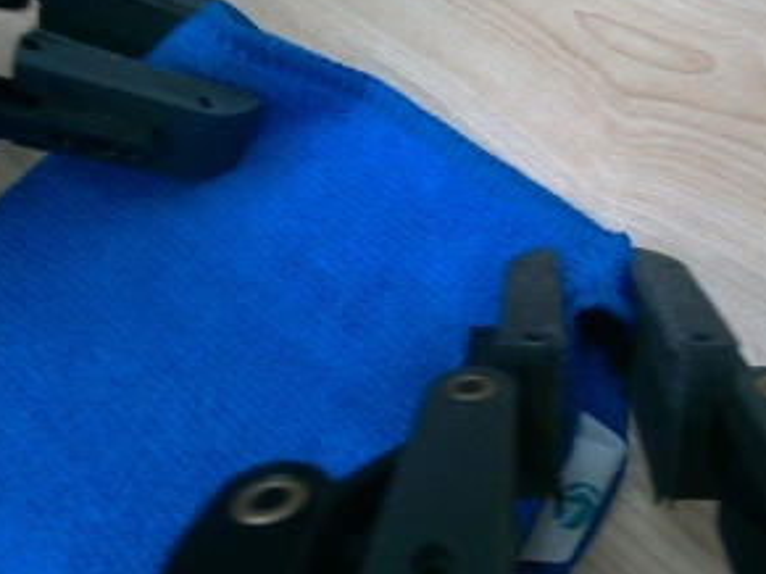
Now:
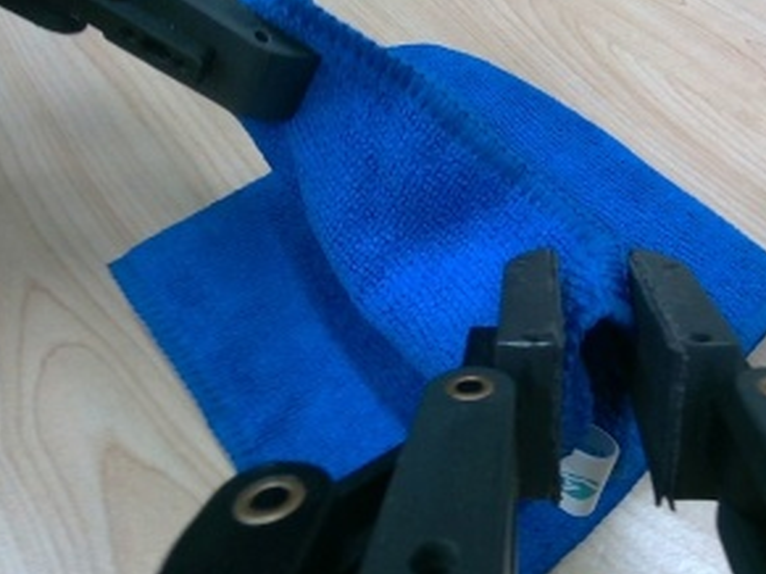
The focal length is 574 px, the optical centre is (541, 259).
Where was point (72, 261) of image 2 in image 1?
out of view
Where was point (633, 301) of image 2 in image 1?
on the gripper
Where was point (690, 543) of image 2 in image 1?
out of view
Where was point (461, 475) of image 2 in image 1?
on the gripper
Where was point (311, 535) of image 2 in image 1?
on the gripper
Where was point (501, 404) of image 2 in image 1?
on the gripper
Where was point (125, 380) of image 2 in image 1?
out of view
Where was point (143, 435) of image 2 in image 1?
out of view
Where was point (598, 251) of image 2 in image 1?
moved
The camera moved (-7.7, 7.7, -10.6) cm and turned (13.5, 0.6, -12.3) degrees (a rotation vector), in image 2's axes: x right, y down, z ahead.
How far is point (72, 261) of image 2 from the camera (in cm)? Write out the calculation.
Match in image 1: out of view, so can't triangulate
Depth by eye ≈ 19.1 cm
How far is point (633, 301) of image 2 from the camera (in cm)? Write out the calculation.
Match in image 1: it moves with the camera, so can't triangulate
Depth by eye ≈ 9.3 cm
